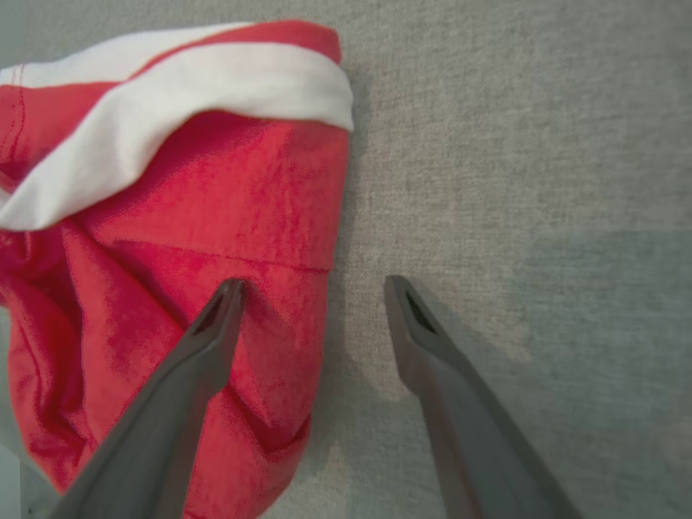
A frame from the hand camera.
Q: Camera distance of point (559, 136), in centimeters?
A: 10.2
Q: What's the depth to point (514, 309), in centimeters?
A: 10.5
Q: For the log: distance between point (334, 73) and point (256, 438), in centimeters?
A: 10.5
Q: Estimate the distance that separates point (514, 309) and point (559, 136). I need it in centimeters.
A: 4.8
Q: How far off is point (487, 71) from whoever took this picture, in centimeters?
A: 10.9
